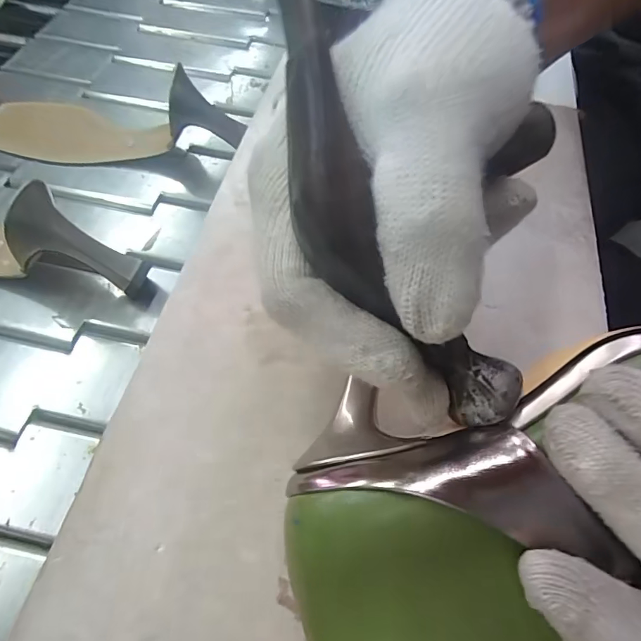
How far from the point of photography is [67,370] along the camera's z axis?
0.281m

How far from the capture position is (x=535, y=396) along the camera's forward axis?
156 millimetres

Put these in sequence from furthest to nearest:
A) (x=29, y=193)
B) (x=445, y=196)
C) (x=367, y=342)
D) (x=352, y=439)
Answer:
(x=29, y=193) → (x=352, y=439) → (x=367, y=342) → (x=445, y=196)

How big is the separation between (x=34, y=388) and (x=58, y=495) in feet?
0.240

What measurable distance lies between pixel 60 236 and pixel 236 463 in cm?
18.8

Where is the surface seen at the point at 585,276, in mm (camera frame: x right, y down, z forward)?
(165, -27, 268)

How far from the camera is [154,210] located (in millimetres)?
361

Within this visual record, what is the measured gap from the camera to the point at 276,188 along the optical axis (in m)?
0.145

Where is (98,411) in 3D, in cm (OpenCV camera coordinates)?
(-13.3, 5.5, 26.4)

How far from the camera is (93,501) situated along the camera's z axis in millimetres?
186

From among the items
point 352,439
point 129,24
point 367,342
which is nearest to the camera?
point 367,342

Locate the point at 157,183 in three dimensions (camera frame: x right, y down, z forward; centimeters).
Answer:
(-13.5, -11.4, 37.8)

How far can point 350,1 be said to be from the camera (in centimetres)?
37.6

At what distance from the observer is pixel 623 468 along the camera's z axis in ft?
0.403

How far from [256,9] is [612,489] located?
0.623 m

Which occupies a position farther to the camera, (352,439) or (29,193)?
(29,193)

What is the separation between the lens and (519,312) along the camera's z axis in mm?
251

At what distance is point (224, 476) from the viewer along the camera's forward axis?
19.3 cm

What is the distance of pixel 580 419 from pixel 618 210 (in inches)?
30.97

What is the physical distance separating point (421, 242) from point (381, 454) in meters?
0.080

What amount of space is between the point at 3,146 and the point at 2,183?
3.9cm

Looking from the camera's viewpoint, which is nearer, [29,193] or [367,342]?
[367,342]

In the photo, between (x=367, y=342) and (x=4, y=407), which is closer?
(x=367, y=342)
